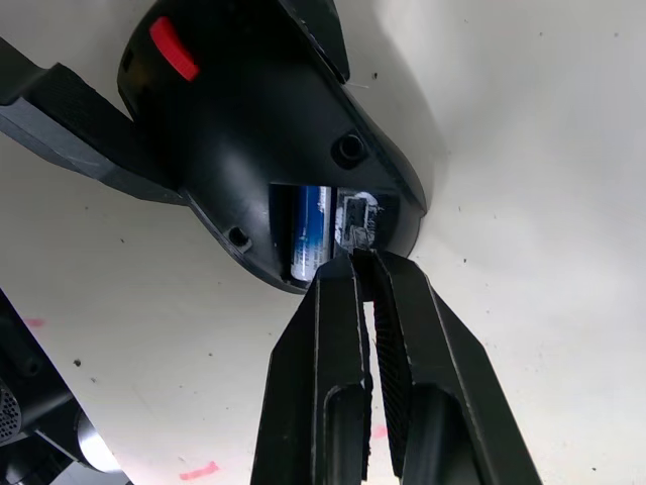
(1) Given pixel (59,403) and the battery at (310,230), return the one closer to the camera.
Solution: battery at (310,230)
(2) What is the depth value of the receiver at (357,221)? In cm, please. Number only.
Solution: 11.6
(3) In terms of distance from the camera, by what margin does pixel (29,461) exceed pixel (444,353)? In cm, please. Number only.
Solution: 32.2
